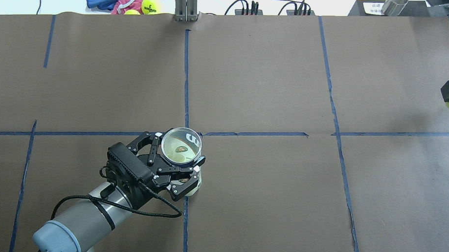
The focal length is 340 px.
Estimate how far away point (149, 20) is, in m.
1.029
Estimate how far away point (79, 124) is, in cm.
90.2
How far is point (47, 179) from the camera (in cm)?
85.2
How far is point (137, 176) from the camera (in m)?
0.528
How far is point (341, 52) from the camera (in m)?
0.989
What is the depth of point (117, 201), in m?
0.568
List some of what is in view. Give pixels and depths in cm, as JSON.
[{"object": "silver metal cup", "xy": [392, 7], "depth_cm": 107.5}, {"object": "aluminium frame post", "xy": [186, 10], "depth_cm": 99.4}, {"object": "blue cloth", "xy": [109, 4], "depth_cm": 117.0}, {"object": "yellow tennis ball on desk", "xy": [149, 6], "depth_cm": 112.3}, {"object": "pink cloth", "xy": [137, 5], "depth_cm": 114.8}]
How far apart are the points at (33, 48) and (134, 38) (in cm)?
29.1
